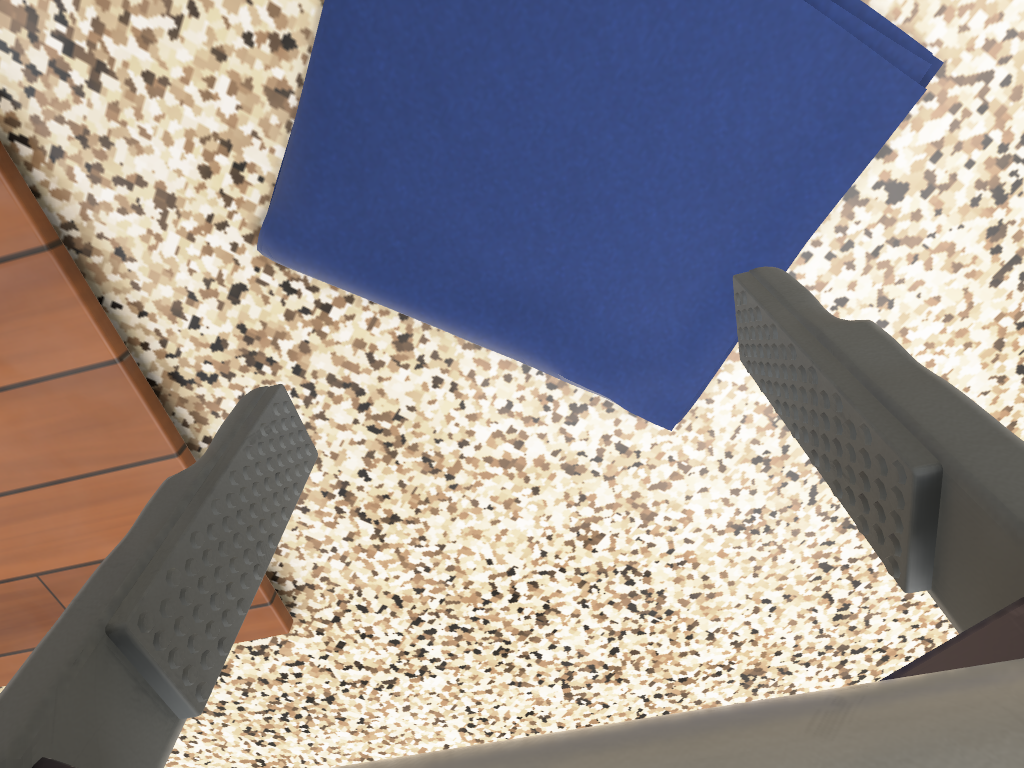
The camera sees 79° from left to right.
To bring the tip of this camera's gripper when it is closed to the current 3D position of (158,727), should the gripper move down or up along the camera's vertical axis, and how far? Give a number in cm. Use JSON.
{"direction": "down", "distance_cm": 5.4}

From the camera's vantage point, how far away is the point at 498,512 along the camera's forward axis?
1.063ft

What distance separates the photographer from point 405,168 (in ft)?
0.770

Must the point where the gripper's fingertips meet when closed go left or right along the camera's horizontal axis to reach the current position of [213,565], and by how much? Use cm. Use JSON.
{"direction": "left", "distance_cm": 5.1}

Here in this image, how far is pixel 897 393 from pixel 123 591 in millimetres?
115

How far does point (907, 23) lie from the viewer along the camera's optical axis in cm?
21.6

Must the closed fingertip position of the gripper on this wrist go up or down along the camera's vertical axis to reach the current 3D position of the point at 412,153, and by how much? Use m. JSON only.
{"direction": "up", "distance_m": 0.083}

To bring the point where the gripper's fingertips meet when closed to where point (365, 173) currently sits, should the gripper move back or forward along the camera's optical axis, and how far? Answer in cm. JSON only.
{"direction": "forward", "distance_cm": 8.8}

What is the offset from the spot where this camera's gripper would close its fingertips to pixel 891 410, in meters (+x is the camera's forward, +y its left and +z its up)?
(-0.062, -0.052, -0.006)

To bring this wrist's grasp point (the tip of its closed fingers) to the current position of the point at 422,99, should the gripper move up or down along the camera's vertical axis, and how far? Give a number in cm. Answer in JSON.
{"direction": "up", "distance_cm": 9.9}

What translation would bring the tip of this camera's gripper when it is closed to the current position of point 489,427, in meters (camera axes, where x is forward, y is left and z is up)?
(0.152, 0.010, -0.024)

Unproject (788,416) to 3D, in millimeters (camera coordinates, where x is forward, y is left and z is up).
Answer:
(117, -52, -6)

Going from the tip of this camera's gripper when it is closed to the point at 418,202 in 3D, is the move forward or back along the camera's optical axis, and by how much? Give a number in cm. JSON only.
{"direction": "forward", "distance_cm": 9.5}

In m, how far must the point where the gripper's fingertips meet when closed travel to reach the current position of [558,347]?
0.123

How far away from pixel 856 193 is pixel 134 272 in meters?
0.294

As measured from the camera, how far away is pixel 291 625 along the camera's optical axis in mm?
348

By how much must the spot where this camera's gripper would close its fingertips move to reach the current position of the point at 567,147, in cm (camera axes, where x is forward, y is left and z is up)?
(8.5, -2.1, 8.5)

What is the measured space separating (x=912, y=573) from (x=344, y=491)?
273 millimetres

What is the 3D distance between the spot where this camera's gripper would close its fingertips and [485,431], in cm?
15.5

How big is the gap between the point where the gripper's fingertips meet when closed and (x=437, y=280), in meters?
0.119
